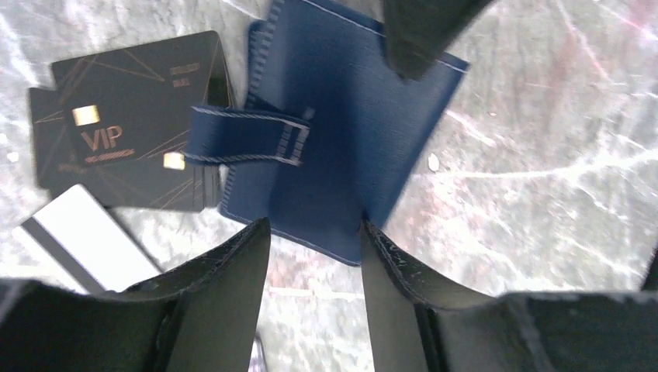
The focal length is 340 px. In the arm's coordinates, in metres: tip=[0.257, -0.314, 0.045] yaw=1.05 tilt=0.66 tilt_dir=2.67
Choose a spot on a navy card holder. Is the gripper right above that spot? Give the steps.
Navy card holder: at (342, 139)
Spot straight below the gripper: (316, 218)
Error right in the image ≈ 0.011 m
Error up in the image ≈ 0.039 m
Image right, in the arm's axes = (cos(yaw), sin(yaw)) = (cos(1.05), sin(1.05)) = (0.498, 0.867)
Image up, in the arm's axes = (-sin(yaw), cos(yaw)) = (-0.867, 0.498)
Move = error right × image right + error up × image up = 0.011 × (0.498, 0.867) + 0.039 × (-0.867, 0.498) = (-0.028, 0.029) m
Target = tip + move = (0.257, -0.314) + (-0.028, 0.029) = (0.229, -0.285) m
Distance to move = √((-0.028)² + 0.029²) = 0.040 m
Lined up (within 0.02 m)? 0.040 ≥ 0.02, so no
